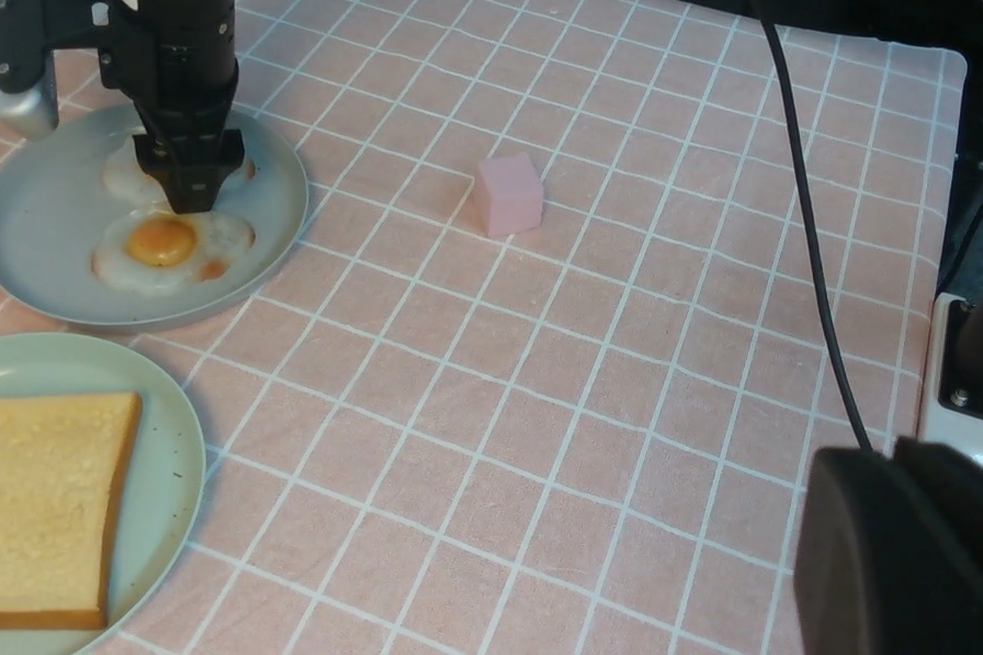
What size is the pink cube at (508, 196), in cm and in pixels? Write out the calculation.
True size ~ 5.2 cm
Opposite edges: (497, 157), (519, 231)
Apparent size = sqrt((519 - 497)**2 + (231 - 157)**2) = 77 px
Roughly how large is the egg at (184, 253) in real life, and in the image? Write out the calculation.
True size ~ 8.5 cm
Opposite edges: (101, 241), (236, 262)
Apparent size = sqrt((236 - 101)**2 + (262 - 241)**2) = 137 px
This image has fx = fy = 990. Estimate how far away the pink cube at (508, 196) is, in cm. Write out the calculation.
Distance from the camera = focal length * true size / apparent size = 990 * 5.2 / 77 = 66.9 cm
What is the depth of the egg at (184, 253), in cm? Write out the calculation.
Distance from the camera = focal length * true size / apparent size = 990 * 8.5 / 137 = 61.4 cm
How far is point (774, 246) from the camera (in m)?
0.662
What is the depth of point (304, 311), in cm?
59.1
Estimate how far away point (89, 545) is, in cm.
45.9
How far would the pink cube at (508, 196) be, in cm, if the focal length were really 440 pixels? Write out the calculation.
Distance from the camera = focal length * true size / apparent size = 440 * 5.2 / 77 = 29.7 cm
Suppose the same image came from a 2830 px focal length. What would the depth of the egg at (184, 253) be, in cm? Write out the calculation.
Distance from the camera = focal length * true size / apparent size = 2830 * 8.5 / 137 = 175.6 cm
